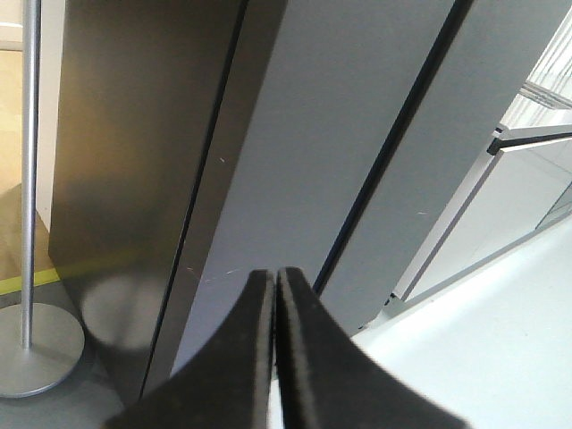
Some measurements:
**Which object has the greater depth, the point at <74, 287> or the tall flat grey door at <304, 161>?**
the point at <74, 287>

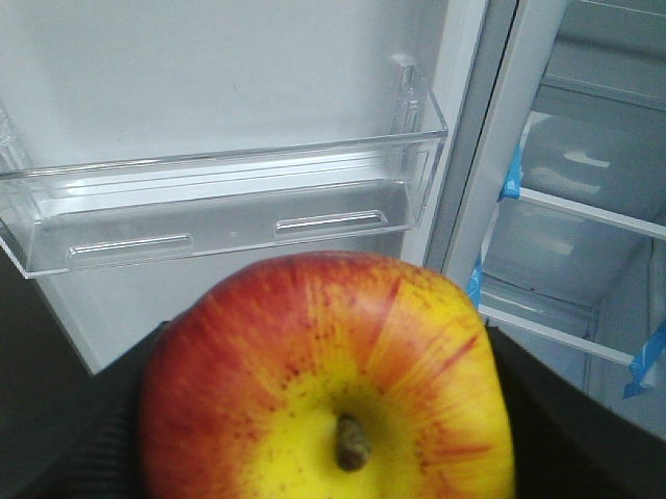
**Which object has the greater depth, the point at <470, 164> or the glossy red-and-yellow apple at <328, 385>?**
the point at <470, 164>

